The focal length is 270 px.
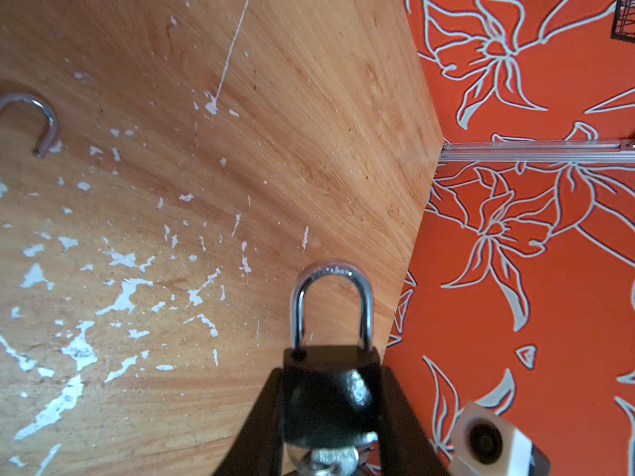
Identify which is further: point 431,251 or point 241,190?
point 431,251

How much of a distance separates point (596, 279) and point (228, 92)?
0.705 meters

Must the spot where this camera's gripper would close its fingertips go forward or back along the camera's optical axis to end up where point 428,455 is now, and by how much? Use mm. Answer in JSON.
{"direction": "back", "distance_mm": 36}

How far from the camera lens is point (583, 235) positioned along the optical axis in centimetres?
53.2

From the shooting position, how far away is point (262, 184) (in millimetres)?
285

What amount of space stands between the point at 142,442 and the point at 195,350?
73 millimetres

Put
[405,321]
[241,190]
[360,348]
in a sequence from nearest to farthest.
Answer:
[360,348] → [241,190] → [405,321]

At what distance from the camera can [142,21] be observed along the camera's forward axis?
186 millimetres

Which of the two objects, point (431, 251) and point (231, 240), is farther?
point (431, 251)

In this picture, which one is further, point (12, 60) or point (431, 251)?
point (431, 251)

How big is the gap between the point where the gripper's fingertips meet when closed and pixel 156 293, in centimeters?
18.6

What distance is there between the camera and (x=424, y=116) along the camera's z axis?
573mm

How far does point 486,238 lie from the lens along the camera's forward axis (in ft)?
2.089

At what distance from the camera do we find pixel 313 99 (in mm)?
318

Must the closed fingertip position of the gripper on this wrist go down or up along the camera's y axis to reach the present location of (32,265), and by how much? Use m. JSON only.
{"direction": "up", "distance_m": 0.033}

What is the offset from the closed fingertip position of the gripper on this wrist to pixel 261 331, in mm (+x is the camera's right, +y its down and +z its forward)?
(-67, 53, 222)

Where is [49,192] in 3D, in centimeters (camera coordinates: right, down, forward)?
(-16.3, -2.6, 16.9)

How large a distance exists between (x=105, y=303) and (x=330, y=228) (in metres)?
0.260

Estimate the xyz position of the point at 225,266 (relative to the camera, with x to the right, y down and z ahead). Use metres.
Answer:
(-0.089, 0.025, 0.268)

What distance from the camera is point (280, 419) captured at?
8.5cm

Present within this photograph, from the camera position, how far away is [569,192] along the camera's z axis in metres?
0.568

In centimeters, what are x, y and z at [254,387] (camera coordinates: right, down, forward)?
(-7.3, 16.4, 32.2)

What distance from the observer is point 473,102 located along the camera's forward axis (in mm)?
586

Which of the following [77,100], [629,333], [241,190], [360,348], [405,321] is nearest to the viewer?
[360,348]

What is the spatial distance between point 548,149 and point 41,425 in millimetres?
895

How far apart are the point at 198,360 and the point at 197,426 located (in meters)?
0.065

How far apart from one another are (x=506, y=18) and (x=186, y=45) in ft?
1.664
